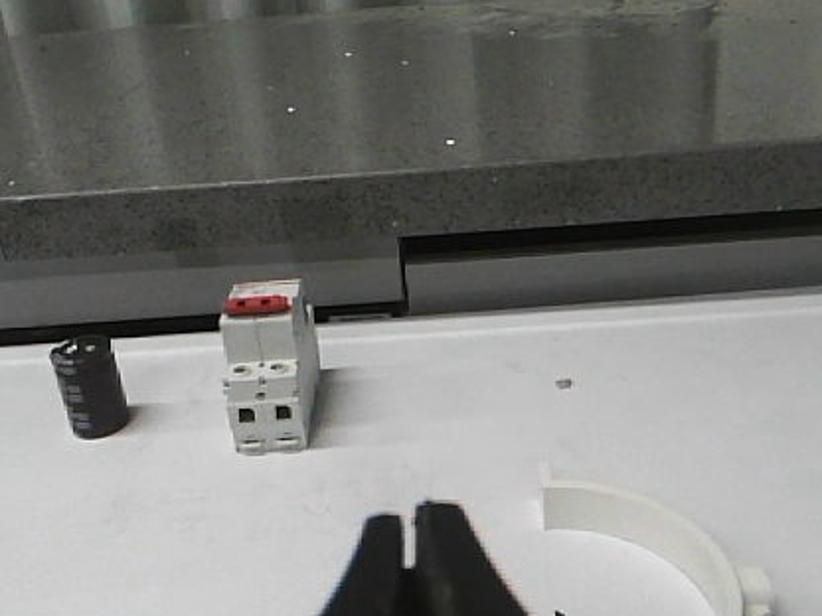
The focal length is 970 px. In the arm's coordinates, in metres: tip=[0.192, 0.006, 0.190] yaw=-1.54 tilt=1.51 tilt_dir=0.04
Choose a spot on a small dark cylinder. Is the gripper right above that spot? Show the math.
Small dark cylinder: pixel (83, 362)
Spot straight below the gripper: below the picture
Gap right in the picture ~ -0.176 m
Gap up in the picture ~ 0.336 m
Picture right, in the arm's axes = (cos(yaw), sin(yaw)) = (cos(-1.54), sin(-1.54)) = (0.031, -1.000)
Picture up, in the arm's axes = (-sin(yaw), cos(yaw)) = (1.000, 0.031)
Move = gap right * picture right + gap up * picture up = -0.176 * (0.031, -1.000) + 0.336 * (1.000, 0.031) = (0.331, 0.186) m
New position = tip + move = (0.192, 0.006) + (0.331, 0.186) = (0.523, 0.192) m
Length of the move = sqrt(0.331**2 + 0.186**2) = 0.380 m
Lined up (within 0.02 m)? 0.380 >= 0.02, so no
